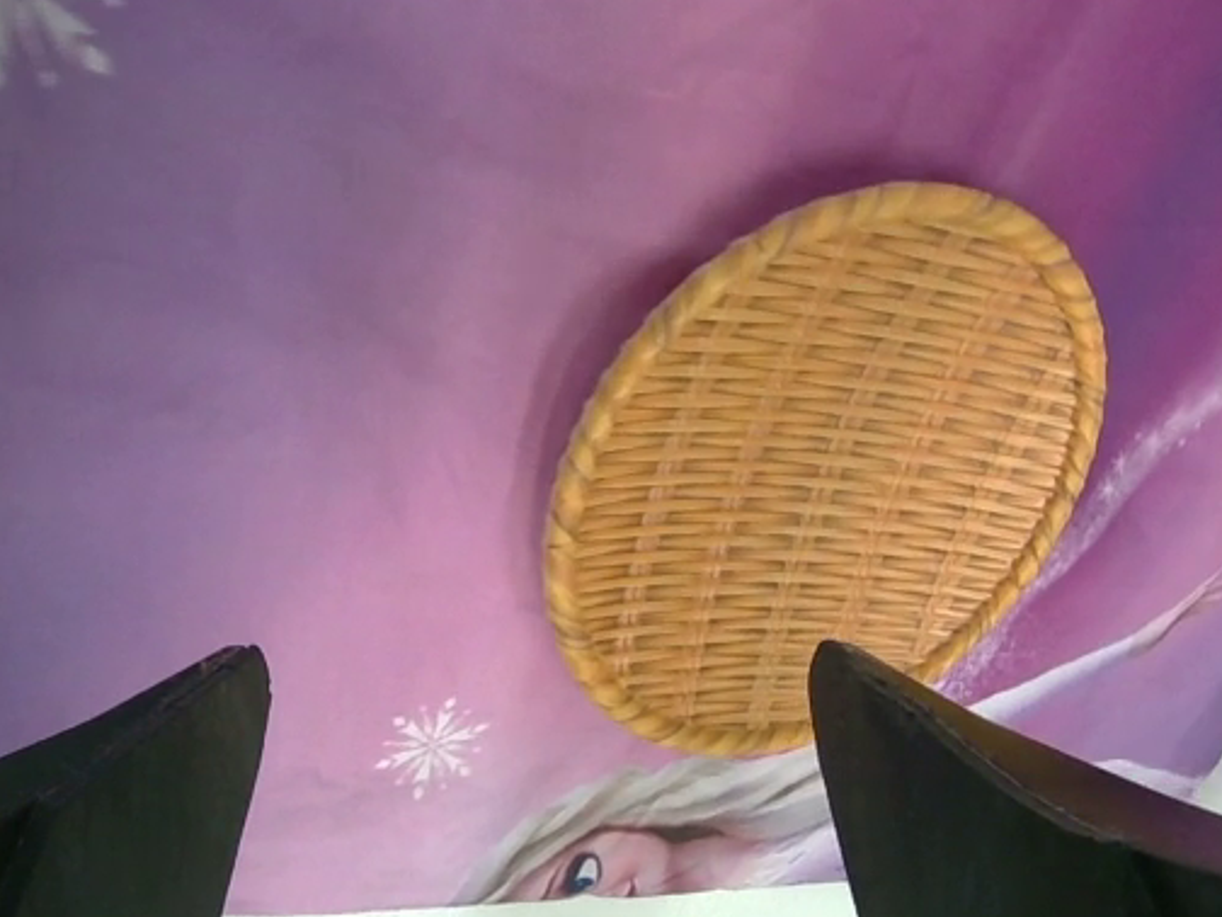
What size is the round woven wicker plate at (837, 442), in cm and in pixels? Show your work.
Actual size ~ 17.1 cm
Edges: (595, 697), (1052, 239)
Size in pixels = sqrt((1052 - 595)**2 + (697 - 239)**2) = 647 px
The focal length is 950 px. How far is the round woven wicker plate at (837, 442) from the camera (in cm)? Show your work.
Depth = focal length * actual size / size in pixels = 950 * 17.1 / 647 = 25.1 cm
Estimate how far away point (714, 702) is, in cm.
29.8
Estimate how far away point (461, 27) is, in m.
0.192
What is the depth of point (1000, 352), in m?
0.266
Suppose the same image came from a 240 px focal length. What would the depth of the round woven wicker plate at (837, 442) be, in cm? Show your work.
Depth = focal length * actual size / size in pixels = 240 * 17.1 / 647 = 6.3 cm
